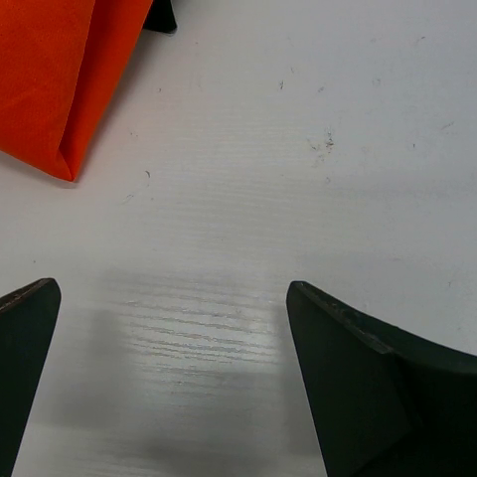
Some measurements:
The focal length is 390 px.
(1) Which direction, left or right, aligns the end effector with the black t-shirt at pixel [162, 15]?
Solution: Left.
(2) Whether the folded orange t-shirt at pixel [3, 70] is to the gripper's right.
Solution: No.
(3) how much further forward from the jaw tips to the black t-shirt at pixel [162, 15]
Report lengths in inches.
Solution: 6.7 inches.
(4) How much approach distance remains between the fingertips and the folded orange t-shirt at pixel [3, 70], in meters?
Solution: 0.087 meters.
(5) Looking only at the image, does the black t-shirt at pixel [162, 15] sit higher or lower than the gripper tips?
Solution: Higher.
